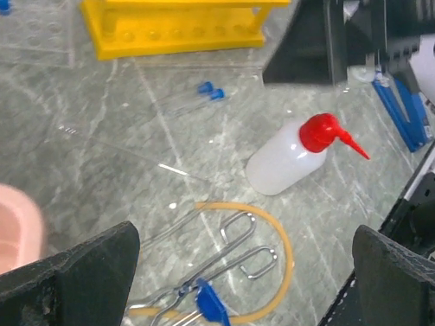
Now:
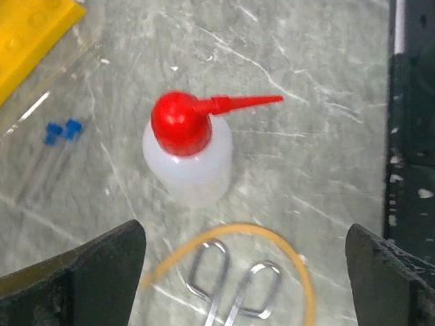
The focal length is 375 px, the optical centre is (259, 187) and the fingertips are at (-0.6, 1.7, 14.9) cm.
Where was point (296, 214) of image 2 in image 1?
[304, 237]
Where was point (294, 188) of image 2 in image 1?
[311, 223]
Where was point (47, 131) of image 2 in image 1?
[204, 85]
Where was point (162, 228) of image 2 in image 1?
[227, 185]
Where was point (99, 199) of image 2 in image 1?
[204, 141]
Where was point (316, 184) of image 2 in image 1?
[324, 230]
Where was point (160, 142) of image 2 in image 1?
[303, 131]
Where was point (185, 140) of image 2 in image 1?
[318, 139]
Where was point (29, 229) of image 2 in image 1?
[154, 124]
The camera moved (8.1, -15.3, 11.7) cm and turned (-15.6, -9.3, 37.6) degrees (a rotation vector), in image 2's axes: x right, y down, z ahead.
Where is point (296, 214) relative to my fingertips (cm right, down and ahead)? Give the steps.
Same point in image 1: (304, 237)
Lens distortion: small
Corrected for the turn = (304, 237) rotated by (15.6, 9.3, -37.6) degrees = (353, 81)
Disparity in y = 81 − 214 = -133 px
Pixels from centre = 81 − 187 = -106 px
Depth = (focal length × move down − pixels from centre × move ahead) / disparity = (375 × (-15.3) − (-106) × 11.7) / (-133) = (-5737.5 − (-1240.2)) / (-133) = -4497.3 / (-133) = 33.8 cm
Right of the camera = (x − centre x) × depth / focal length = (296 − 259) × 33.8 / 375 = 3.3 cm
Down from the camera = (y − centre y) × depth / focal length = (214 − 187) × 33.8 / 375 = 2.4 cm
From the fingertips = (right, down, depth) − fingertips = (3.3, 2.4, 33.8) − (-0.6, 1.7, 14.9) = (3.9, 0.7, 18.9) cm
Would closing now pinch that exact spot? no
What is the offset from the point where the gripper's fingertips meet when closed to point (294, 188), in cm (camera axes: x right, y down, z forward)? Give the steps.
Same point in image 1: (311, 223)
Lens distortion: small
Corrected for the turn = (311, 223) rotated by (15.6, 9.3, -37.6) degrees = (351, 64)
Disparity in y = 64 − 188 = -124 px
Pixels from centre = 64 − 187 = -123 px
Depth = (focal length × move down − pixels from centre × move ahead) / disparity = (375 × (-15.3) − (-123) × 11.7) / (-124) = (-5737.5 − (-1439.1)) / (-124) = -4298.4 / (-124) = 34.7 cm
Right of the camera = (x − centre x) × depth / focal length = (294 − 259) × 34.7 / 375 = 3.2 cm
Down from the camera = (y − centre y) × depth / focal length = (188 − 187) × 34.7 / 375 = 0.1 cm
From the fingertips = (right, down, depth) − fingertips = (3.2, 0.1, 34.7) − (-0.6, 1.7, 14.9) = (3.8, -1.6, 19.8) cm
Would closing now pinch that exact spot? no
